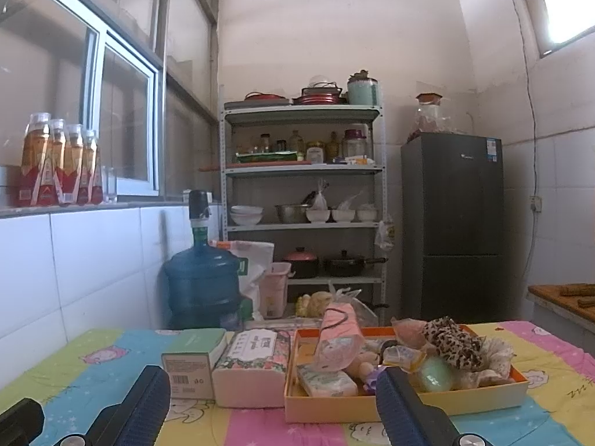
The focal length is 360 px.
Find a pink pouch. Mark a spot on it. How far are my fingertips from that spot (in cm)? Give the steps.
Where the fingertips would meet: at (278, 375), depth ≈ 12.9 cm
Pink pouch: at (339, 336), depth ≈ 42.0 cm
Forward = object depth − fingertip depth = 42.0 − 12.9 = 29.1 cm
Right of the fingertips ≈ 7.5 cm
Down from the fingertips ≈ 3.5 cm
Total distance = √(forward² + right² + down²) = √(29.1² + 7.5² + 3.5²) = 30.3 cm
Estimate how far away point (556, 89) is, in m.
1.300
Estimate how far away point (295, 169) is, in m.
2.103
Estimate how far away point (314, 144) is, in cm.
232.2
